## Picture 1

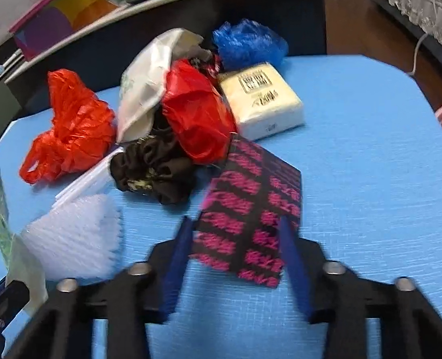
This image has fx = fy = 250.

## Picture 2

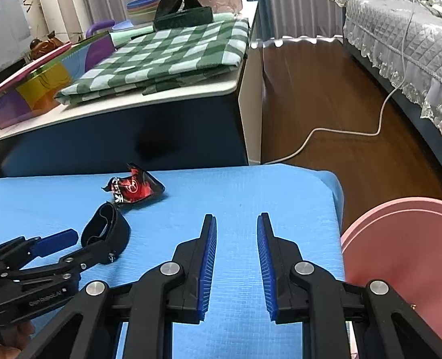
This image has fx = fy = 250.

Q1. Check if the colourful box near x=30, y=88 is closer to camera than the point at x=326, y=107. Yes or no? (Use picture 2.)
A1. yes

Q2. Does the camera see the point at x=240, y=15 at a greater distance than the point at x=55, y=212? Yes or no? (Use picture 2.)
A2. yes

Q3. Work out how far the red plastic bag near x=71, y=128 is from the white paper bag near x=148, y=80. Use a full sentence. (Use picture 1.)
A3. Between the red plastic bag near x=71, y=128 and the white paper bag near x=148, y=80, the distance is 93 millimeters.

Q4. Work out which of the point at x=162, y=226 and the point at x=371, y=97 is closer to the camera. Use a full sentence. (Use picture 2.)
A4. Comparing the point at x=162, y=226 and the point at x=371, y=97, the smaller distance from the camera belongs to the point at x=162, y=226.

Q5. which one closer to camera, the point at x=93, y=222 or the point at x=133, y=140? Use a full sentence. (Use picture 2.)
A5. When the point at x=93, y=222 and the point at x=133, y=140 are compared by distance to the camera, the closer is the point at x=93, y=222.

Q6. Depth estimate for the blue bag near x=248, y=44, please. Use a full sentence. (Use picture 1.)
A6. The range from the camera to the blue bag near x=248, y=44 is 194 millimeters.

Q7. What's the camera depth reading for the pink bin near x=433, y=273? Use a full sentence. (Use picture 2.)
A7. The pink bin near x=433, y=273 lies at roughly 251 millimeters from the camera.

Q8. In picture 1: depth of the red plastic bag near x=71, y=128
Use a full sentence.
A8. Along the camera's viewing axis, the red plastic bag near x=71, y=128 is 199 millimeters out.

